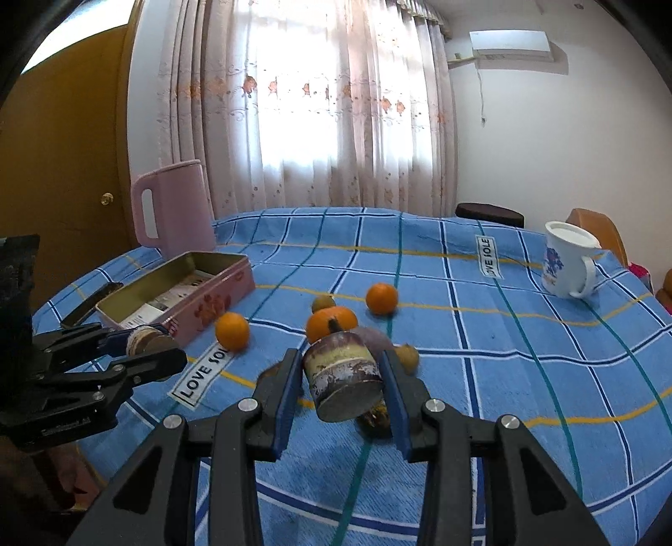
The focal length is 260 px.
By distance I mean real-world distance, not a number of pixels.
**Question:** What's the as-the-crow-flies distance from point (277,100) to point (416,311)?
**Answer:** About 130.4 centimeters.

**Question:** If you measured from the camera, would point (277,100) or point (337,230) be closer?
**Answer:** Point (337,230).

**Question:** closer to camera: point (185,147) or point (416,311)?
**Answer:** Point (416,311).

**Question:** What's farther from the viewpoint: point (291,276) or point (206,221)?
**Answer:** Point (206,221).

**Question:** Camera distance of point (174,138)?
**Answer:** About 78.1 centimeters.

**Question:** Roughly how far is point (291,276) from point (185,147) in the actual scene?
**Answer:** About 93.9 centimeters.

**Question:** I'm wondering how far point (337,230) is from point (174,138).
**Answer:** About 90.9 centimeters.

